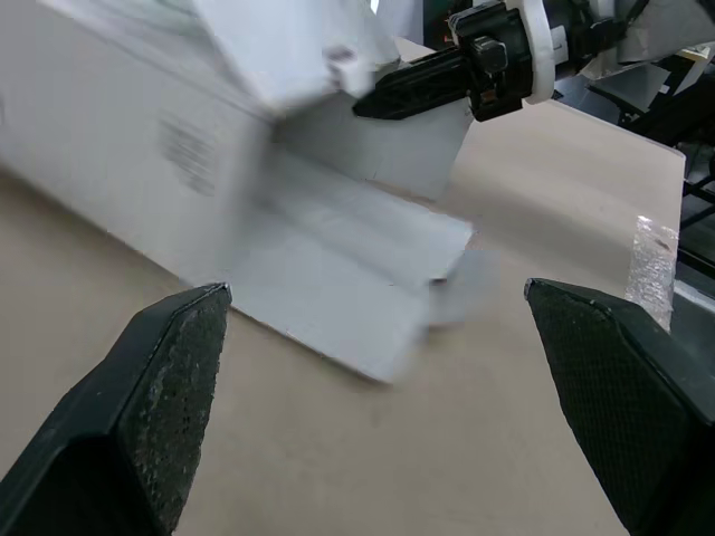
> The point at <237, 118>: more than 20 centimetres from the lens or not?
no
> What is the depth value of the point at <598, 350>? Tell me briefly.
The point at <598, 350> sits about 7.5 centimetres away.
> So is the point at <164, 399> further from the camera than 3 centimetres, would you say?
yes
> Please determine how far apart the point at <457, 38> and the point at <164, 399> are. Tell me briefly.
The distance is about 24.2 centimetres.
> What's the front-to-back distance from the point at <444, 55> to the point at <657, 250>, relative to the camera? Tell me briefly.
The point at <657, 250> is farther by 10.7 centimetres.
> How far from the camera would you say the point at <183, 376> is? Tell me briefly.
About 7.3 centimetres.
